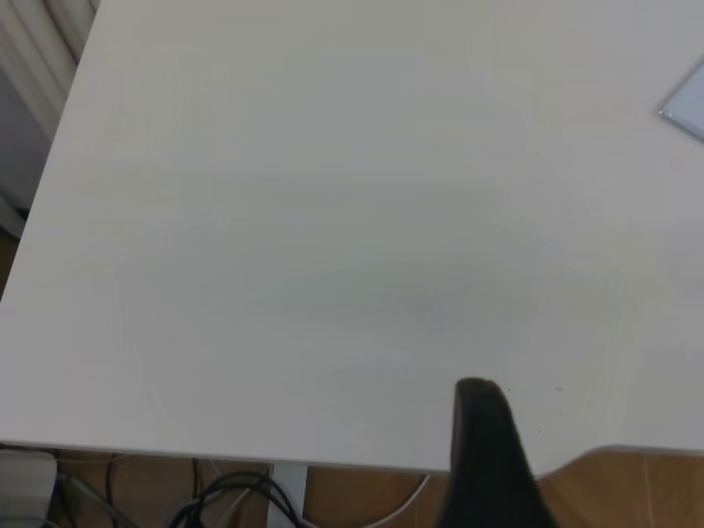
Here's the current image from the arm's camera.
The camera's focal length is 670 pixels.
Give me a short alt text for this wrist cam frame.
Mostly bare white tabletop from above
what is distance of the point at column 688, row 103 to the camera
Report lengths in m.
0.562
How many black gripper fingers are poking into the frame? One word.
One
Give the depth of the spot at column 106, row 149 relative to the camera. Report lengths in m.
0.565
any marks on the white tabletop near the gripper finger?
Yes, there are a few tiny dark specks to the right of the finger.
